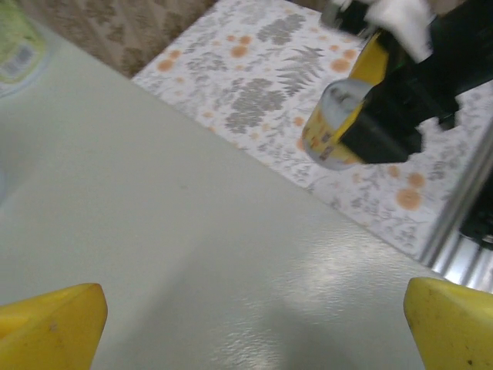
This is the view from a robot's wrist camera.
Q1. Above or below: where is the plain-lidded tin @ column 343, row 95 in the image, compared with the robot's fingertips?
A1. above

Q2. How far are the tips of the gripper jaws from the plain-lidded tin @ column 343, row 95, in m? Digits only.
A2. 0.260

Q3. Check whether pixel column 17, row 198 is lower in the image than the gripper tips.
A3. no

